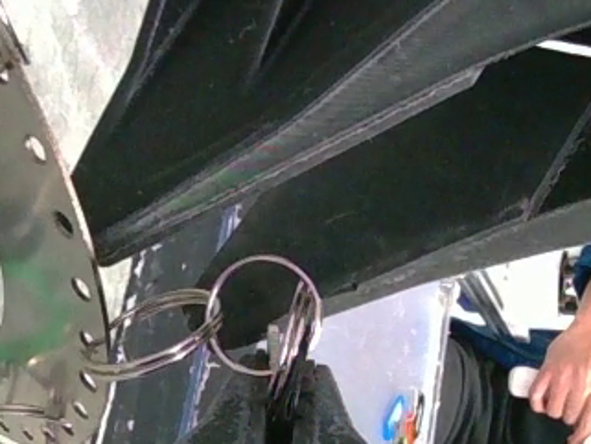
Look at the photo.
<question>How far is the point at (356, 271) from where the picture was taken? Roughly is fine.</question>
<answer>14 centimeters, roughly.</answer>
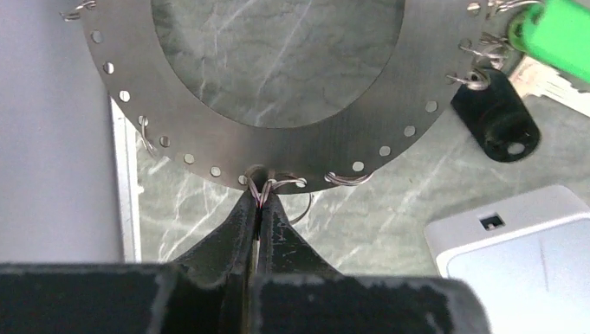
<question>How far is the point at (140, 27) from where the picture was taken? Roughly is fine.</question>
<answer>14 centimeters, roughly.</answer>
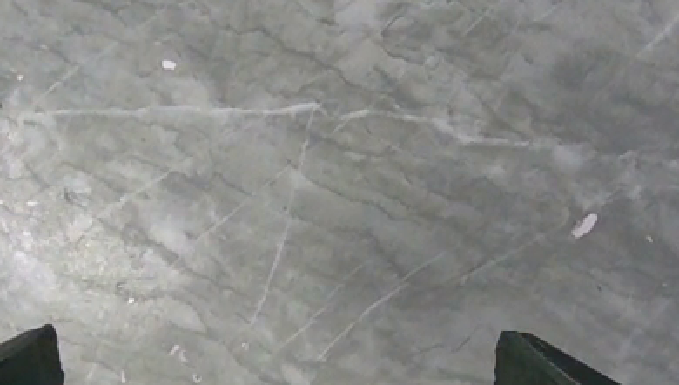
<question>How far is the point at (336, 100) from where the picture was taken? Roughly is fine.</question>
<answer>22 centimeters, roughly.</answer>
